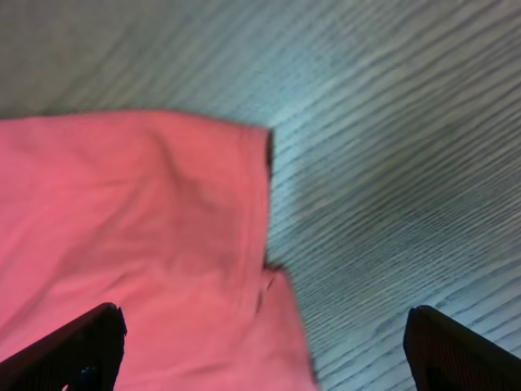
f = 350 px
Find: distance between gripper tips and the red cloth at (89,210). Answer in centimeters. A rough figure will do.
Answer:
24 cm.
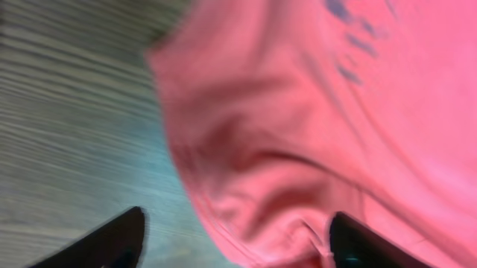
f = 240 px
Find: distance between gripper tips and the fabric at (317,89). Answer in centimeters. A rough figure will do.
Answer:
11 cm.
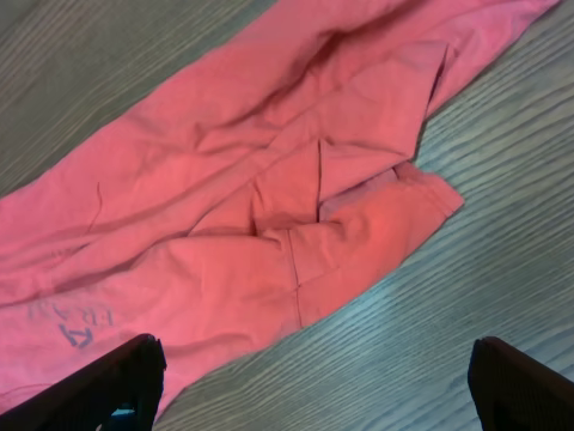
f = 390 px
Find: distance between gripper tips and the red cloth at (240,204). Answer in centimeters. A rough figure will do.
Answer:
27 cm.
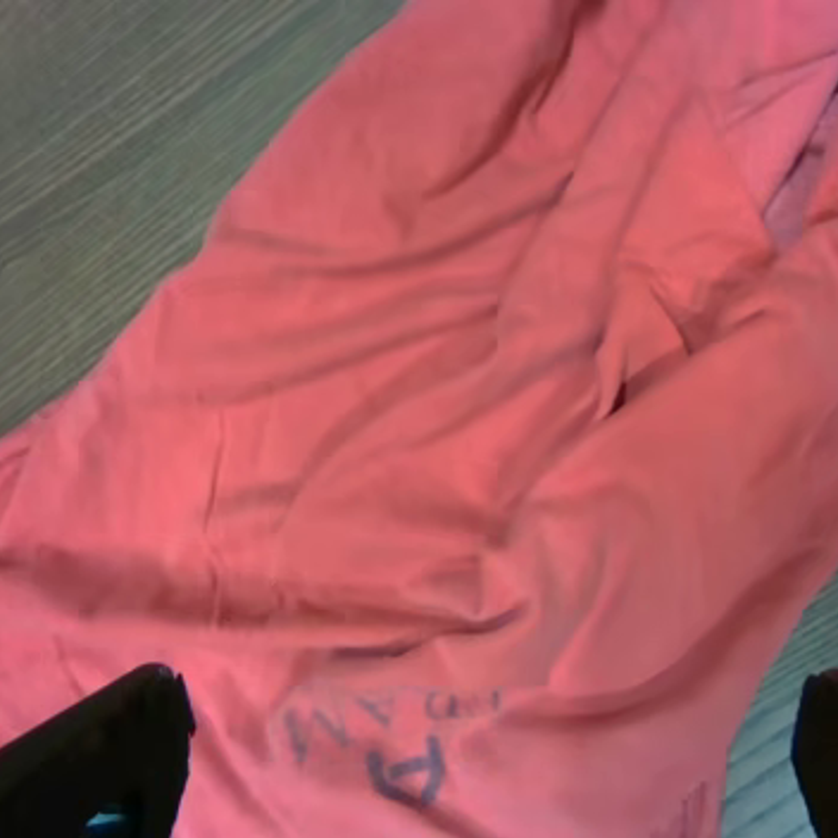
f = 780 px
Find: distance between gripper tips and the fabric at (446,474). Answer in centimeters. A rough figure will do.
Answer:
25 cm.
